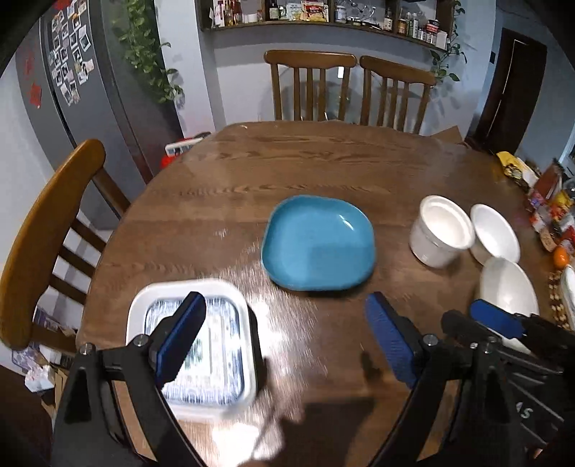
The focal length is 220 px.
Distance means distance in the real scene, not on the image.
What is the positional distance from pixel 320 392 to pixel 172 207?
0.337m

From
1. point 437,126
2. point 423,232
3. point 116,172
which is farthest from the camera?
point 437,126

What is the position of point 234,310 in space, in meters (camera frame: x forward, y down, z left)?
(0.216, 0.079, 0.057)

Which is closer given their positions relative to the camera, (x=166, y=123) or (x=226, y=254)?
(x=226, y=254)

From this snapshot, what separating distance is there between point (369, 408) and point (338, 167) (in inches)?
14.42

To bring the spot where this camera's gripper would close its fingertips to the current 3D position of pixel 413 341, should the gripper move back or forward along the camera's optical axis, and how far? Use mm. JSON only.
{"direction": "back", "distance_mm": 58}

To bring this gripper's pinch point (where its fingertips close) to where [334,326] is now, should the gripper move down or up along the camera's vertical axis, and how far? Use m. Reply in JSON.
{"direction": "down", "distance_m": 0.062}

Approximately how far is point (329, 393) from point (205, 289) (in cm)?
16.7

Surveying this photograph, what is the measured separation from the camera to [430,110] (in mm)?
1048

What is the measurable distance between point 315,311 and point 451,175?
1.394ft

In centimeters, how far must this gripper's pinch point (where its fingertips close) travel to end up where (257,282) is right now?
12.5

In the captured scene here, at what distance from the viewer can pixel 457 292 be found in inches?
8.94

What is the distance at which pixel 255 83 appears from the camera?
105.7 cm

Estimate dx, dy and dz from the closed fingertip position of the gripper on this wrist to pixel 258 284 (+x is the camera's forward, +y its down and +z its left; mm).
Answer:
(117, 23, 35)

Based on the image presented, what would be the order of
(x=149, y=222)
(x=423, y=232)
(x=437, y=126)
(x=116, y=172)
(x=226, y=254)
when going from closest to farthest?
1. (x=423, y=232)
2. (x=226, y=254)
3. (x=149, y=222)
4. (x=116, y=172)
5. (x=437, y=126)

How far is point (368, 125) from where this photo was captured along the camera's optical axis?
1.069 meters

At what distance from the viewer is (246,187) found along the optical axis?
1.145 ft

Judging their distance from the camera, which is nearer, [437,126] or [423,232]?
[423,232]

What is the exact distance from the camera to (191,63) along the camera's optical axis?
80.0 cm

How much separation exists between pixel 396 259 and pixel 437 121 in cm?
144.9

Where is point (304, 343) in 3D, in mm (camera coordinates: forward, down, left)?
(206, 111, -16)

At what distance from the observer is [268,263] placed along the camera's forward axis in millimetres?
247

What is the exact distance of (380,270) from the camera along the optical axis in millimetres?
255

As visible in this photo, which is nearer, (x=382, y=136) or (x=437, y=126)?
(x=382, y=136)

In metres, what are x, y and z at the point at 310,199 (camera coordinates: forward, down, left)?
(0.290, -0.046, -0.028)

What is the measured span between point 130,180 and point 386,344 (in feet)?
4.088

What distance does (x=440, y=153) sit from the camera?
0.431 metres
